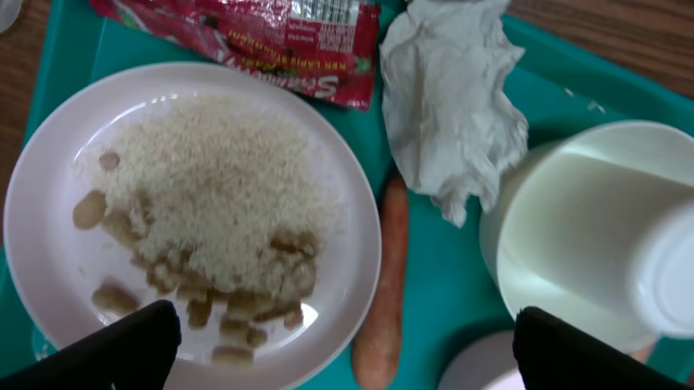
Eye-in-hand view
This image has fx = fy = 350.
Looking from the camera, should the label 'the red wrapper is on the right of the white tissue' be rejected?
Yes
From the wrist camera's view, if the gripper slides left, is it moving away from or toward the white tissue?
Away from
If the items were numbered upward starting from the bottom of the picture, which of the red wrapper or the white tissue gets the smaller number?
The white tissue
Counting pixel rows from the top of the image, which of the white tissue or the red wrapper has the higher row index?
The white tissue
